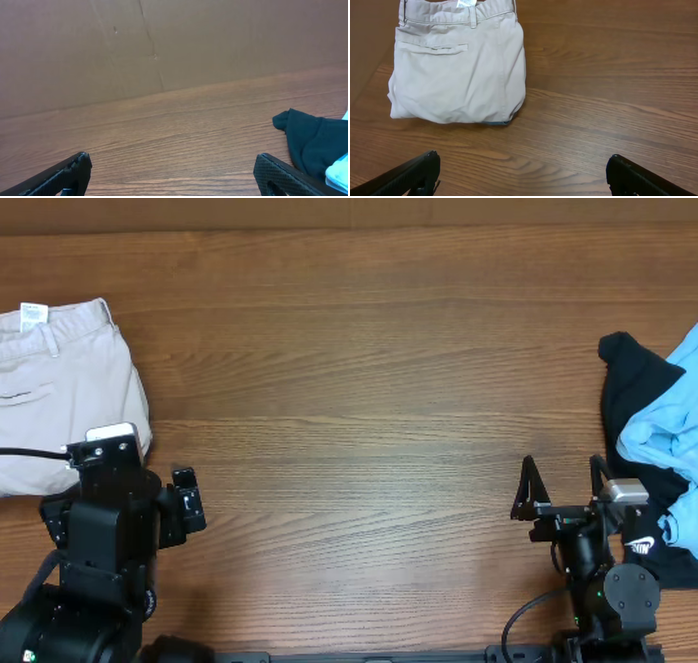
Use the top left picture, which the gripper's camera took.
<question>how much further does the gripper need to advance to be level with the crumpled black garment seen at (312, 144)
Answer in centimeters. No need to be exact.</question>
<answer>14 cm</answer>
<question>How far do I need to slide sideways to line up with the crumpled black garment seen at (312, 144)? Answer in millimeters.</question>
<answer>right: 212 mm</answer>
